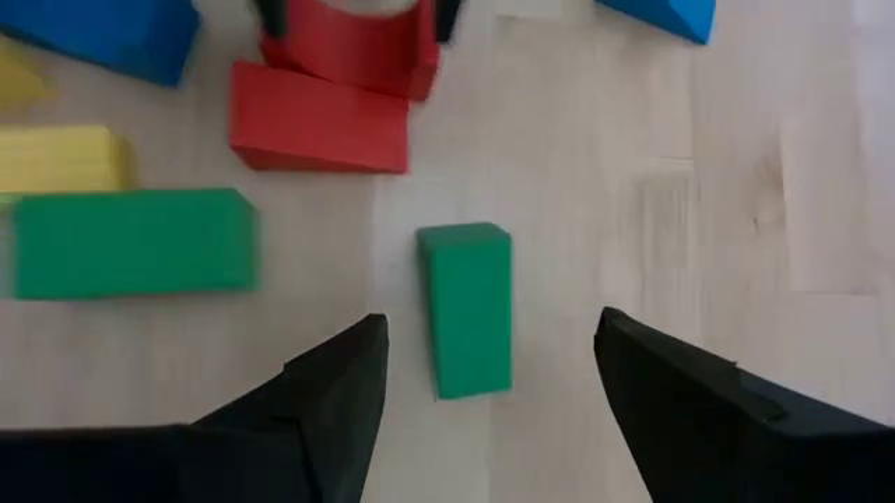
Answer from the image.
End to end, the small green block @ (x=466, y=310) spans about 2.5 in.
The span of the small green block @ (x=466, y=310) from edge to edge is 1.2 in.
Relative to the camera, the small green block @ (x=466, y=310) sits at a depth of 6.2 in.
